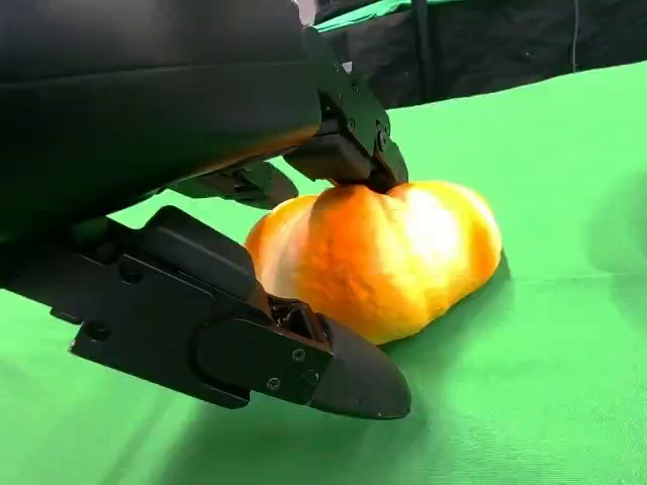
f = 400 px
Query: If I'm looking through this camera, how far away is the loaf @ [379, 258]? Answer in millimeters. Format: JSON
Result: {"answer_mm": 117}
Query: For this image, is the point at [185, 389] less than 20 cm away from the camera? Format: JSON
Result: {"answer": true}
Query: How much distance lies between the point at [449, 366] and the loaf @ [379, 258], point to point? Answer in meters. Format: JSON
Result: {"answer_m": 0.046}
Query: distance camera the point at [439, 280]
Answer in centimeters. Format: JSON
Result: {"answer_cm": 12.4}
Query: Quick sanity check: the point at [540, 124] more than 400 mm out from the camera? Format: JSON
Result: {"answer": false}
